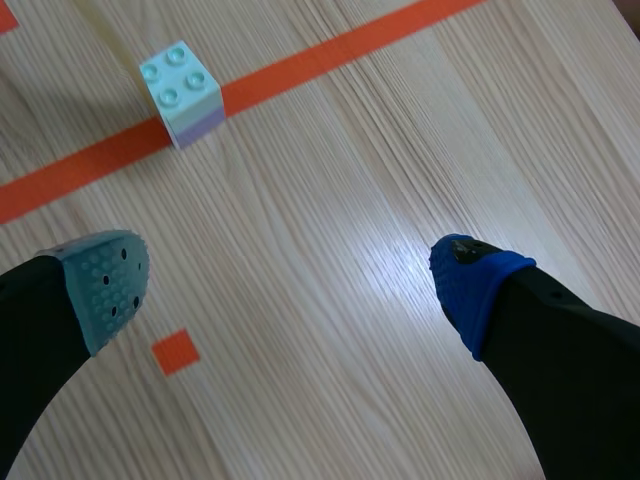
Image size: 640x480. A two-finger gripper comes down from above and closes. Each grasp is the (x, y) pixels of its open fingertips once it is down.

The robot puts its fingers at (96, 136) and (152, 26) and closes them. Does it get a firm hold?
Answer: No

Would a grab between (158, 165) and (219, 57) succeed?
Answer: Yes

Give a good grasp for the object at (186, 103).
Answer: [[143, 131], [225, 80]]

